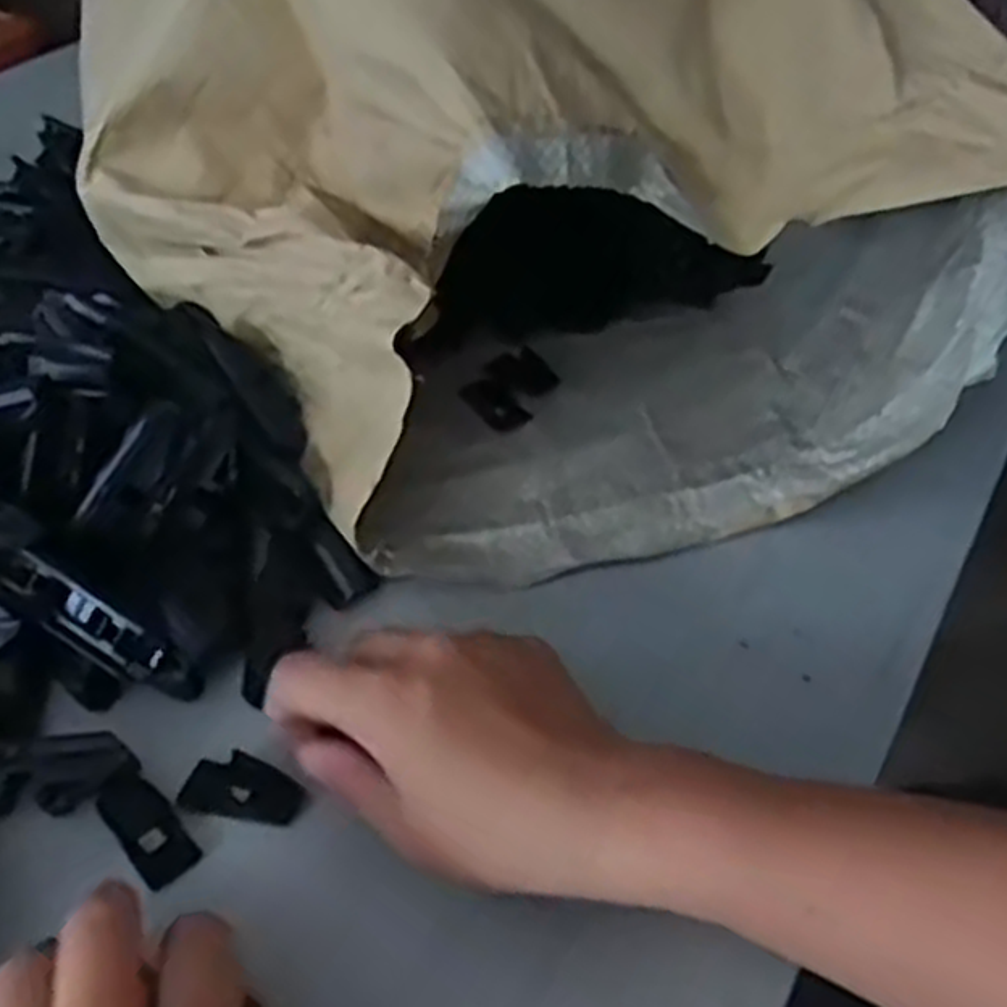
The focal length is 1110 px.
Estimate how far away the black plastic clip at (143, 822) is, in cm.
36.9
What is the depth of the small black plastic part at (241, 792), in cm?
37.9
